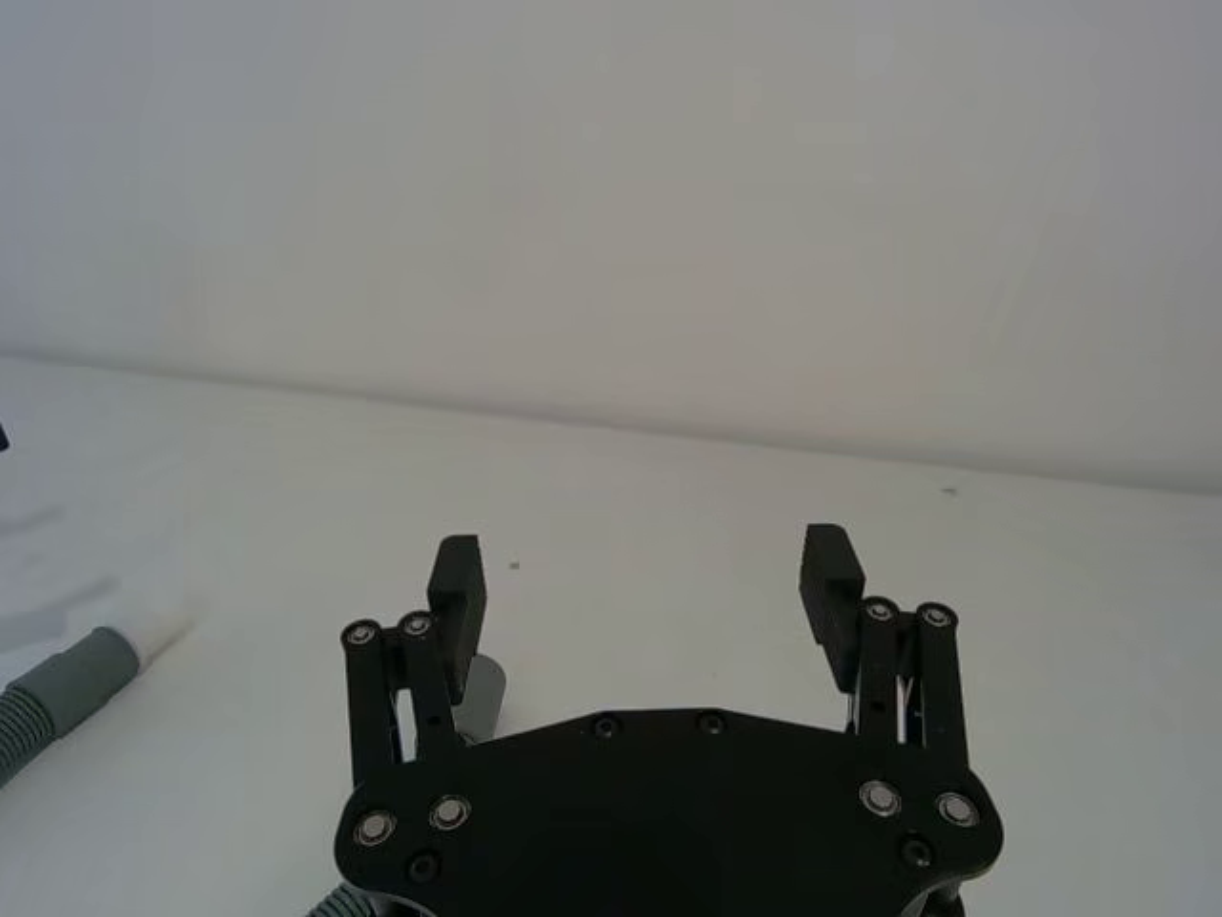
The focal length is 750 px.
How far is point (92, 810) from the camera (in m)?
0.284
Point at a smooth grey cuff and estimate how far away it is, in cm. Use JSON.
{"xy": [86, 673], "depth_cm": 30.9}
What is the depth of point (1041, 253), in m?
0.444
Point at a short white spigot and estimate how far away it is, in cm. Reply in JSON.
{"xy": [163, 633], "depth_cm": 35.8}
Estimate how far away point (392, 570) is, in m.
0.402
